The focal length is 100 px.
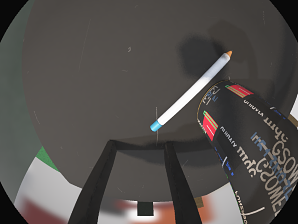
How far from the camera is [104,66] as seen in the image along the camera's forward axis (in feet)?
0.246

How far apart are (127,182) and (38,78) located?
265 millimetres

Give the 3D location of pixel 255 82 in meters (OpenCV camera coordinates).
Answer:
(0.143, -0.040, 0.080)

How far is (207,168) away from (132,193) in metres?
0.257

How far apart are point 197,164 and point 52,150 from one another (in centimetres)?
31.2

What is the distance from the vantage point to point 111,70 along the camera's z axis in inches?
3.04

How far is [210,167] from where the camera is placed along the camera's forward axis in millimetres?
181

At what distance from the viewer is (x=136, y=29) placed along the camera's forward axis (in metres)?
0.061

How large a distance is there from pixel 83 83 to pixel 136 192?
0.339m

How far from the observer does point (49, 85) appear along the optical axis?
0.252ft

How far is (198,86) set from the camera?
7.8cm

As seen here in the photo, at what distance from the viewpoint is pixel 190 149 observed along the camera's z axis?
135 millimetres

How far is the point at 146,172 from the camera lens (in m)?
0.168

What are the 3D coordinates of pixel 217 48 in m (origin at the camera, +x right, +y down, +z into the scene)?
(0.063, -0.058, 0.066)

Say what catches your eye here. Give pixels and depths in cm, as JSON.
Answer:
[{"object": "can", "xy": [240, 146], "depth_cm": 4.0}, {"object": "pen", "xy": [191, 91], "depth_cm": 8.2}]
